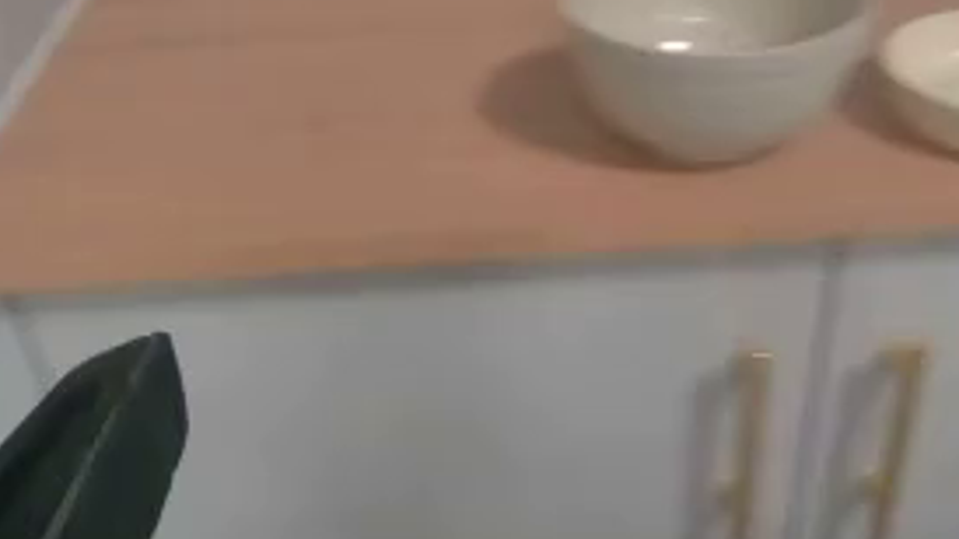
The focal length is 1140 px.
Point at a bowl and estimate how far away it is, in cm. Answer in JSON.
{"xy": [719, 26], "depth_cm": 58.8}
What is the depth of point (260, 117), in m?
0.594
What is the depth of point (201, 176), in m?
0.541
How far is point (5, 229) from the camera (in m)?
0.502
